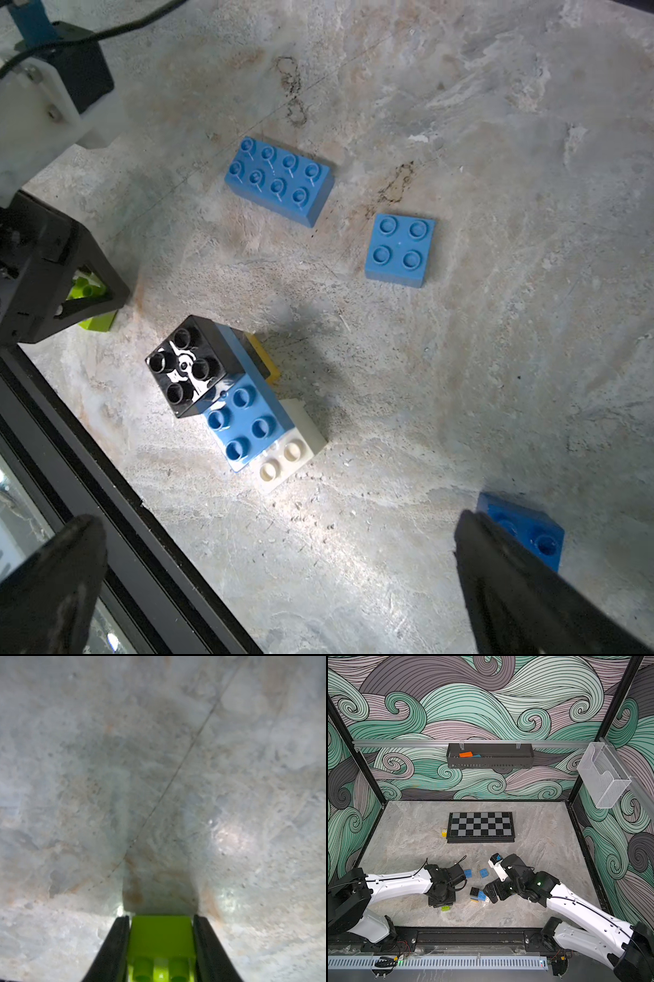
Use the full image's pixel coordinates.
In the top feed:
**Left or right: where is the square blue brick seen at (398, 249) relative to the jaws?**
right

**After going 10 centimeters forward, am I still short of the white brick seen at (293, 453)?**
No.

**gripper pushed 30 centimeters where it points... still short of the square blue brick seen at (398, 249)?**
No.

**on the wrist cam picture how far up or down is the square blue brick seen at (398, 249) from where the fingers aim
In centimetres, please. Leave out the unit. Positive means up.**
3.2

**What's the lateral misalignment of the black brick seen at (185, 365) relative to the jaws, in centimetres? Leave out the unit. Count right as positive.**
-4.2

